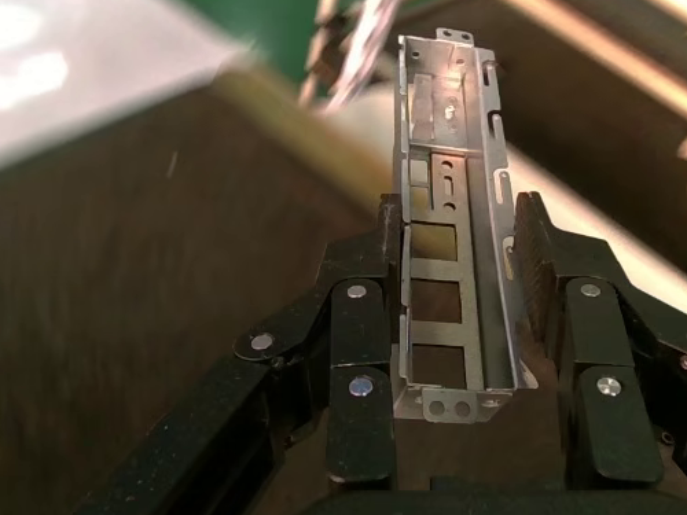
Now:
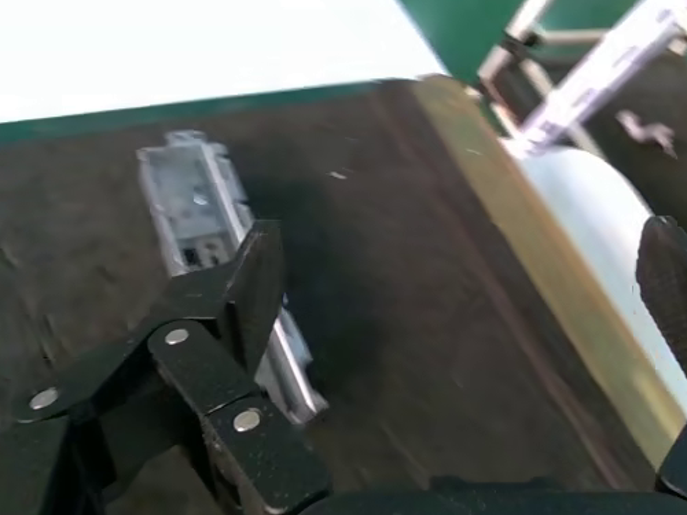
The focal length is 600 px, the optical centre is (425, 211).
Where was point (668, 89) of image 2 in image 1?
[478, 21]
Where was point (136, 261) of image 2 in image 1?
[23, 283]
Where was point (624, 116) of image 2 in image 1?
hidden
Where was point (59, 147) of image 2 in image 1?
out of view
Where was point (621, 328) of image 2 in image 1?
hidden
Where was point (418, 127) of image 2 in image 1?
[229, 111]
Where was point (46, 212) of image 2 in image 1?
out of view
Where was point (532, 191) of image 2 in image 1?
[342, 131]
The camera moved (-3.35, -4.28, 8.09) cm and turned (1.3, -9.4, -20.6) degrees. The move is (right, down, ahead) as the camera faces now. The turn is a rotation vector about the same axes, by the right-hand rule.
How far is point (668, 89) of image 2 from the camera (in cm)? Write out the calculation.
Match in image 1: (478, 21)
Lens distortion: small
Corrected for the turn = (478, 21) rotated by (-1.3, 9.4, 20.6) degrees = (641, 78)
Shift in x = 641 − 668 = -27 px
Pixels from centre = 641 − 425 = 216 px
Depth = (focal length × move right − pixels from centre × move ahead) / shift = (600 × (-3.35) − 216 × 8.09) / (-27) = (-2010 − 1747.44) / (-27) = -3757.44 / (-27) = 139.2 cm
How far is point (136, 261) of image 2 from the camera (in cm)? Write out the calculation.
Match in image 1: (23, 283)
Lens distortion: small
Corrected for the turn = (23, 283) rotated by (-1.3, 9.4, 20.6) degrees = (149, 173)
Shift in y = 173 − 261 = -88 px
Pixels from centre = 173 − 211 = -38 px
Depth = (focal length × move down − pixels from centre × move ahead) / shift = (600 × (-4.28) − (-38) × 8.09) / (-88) = (-2568 − (-307.42)) / (-88) = -2260.58 / (-88) = 25.7 cm
